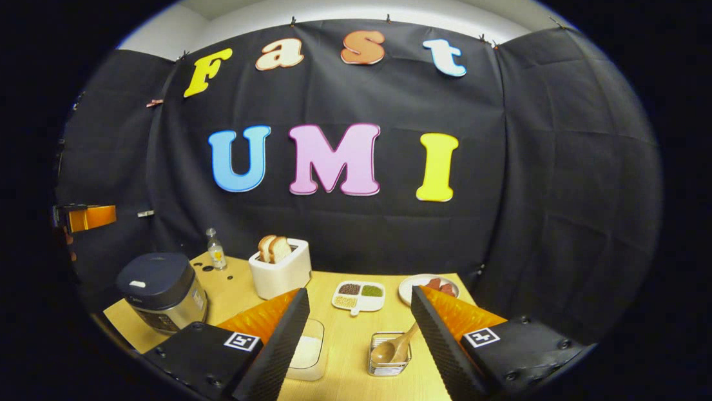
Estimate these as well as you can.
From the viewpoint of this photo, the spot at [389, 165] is 81.3 centimetres away.
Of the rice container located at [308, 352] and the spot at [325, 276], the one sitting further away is the spot at [325, 276].
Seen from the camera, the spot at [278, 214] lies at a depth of 83.8 centimetres.
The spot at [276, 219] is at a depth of 84.2 centimetres.
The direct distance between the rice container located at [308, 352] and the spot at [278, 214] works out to 63.4 centimetres.
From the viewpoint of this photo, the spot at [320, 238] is 85.7 centimetres away.
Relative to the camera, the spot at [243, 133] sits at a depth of 77.7 centimetres.
